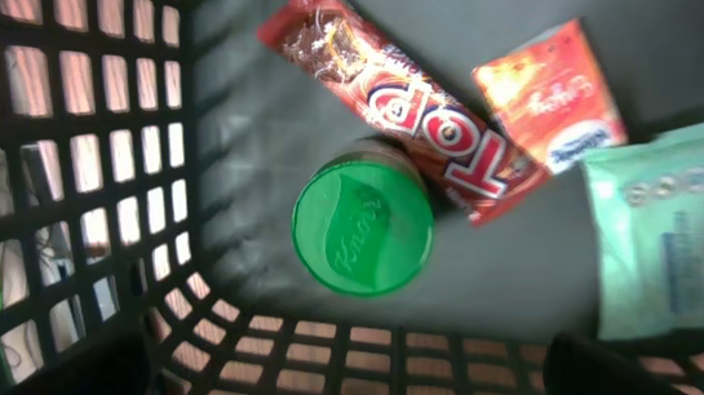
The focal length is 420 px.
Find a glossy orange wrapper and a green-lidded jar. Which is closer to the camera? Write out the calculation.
Glossy orange wrapper: pixel (541, 84), depth ≈ 21.5 cm
Green-lidded jar: pixel (361, 222), depth ≈ 15.8 cm
Compare the depths: 15.8 < 21.5
Answer: green-lidded jar
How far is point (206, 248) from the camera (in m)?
0.287
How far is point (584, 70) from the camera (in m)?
0.210
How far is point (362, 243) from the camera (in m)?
0.159
